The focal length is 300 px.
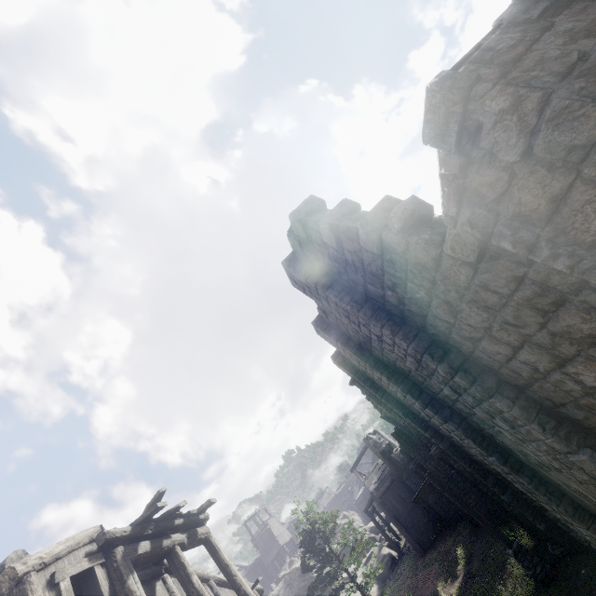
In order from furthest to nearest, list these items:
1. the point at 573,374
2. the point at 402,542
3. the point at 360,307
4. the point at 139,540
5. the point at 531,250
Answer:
the point at 402,542
the point at 139,540
the point at 360,307
the point at 573,374
the point at 531,250

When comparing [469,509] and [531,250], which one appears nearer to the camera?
[531,250]

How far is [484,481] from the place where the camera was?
12188 mm

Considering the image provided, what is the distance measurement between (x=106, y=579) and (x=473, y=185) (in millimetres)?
10785

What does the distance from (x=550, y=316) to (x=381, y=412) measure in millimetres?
15844

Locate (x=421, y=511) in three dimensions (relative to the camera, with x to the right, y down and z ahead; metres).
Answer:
(10.30, 17.84, 24.88)

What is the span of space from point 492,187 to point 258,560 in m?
59.3

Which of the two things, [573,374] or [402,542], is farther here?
[402,542]

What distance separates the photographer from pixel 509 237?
260 cm

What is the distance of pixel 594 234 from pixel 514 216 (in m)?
0.51

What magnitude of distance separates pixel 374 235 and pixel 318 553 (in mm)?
22366

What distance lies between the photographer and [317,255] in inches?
281

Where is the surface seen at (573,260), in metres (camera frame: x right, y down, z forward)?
(2.18, -0.30, 2.36)

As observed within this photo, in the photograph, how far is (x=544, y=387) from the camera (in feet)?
15.4

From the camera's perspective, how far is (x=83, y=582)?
6930 mm

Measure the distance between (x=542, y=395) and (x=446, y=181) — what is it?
4411mm

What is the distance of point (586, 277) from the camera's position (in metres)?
2.39

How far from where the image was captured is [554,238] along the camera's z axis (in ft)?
7.64

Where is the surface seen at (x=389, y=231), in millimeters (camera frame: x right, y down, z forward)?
(1378, -1000, 4477)

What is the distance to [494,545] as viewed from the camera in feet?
51.2

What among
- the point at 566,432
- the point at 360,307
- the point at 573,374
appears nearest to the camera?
the point at 573,374

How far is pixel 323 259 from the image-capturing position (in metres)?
7.04

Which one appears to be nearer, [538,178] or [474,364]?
[538,178]
